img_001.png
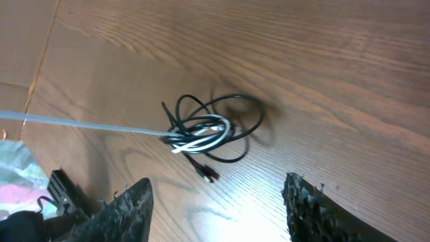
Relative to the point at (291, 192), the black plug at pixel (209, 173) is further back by 267 mm.
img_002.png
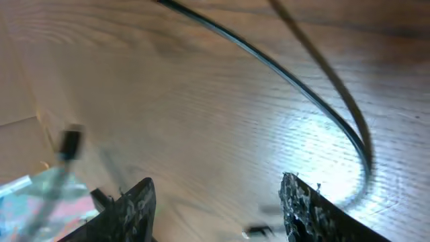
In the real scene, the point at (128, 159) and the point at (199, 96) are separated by 231 mm, point to point.
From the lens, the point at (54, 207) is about 883 mm away.
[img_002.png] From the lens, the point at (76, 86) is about 416 mm away.
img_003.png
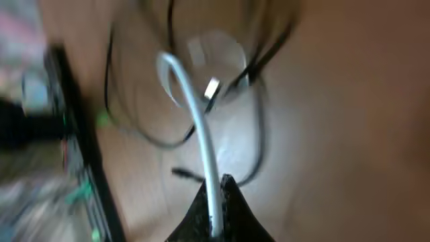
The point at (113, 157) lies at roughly 377 mm from the camera.
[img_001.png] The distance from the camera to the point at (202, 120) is 368 mm.
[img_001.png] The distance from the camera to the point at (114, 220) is 63 mm.
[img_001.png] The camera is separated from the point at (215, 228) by 338 mm.
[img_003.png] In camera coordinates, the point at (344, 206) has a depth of 182 mm.
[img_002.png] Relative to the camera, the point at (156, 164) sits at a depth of 310 mm.
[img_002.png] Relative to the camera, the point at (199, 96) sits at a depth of 205 mm.
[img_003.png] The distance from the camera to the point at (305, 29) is 193 mm.
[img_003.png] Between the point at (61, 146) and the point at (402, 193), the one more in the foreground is the point at (402, 193).
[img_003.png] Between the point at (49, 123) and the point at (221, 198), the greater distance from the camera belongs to the point at (49, 123).
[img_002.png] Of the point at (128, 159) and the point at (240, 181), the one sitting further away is the point at (128, 159).
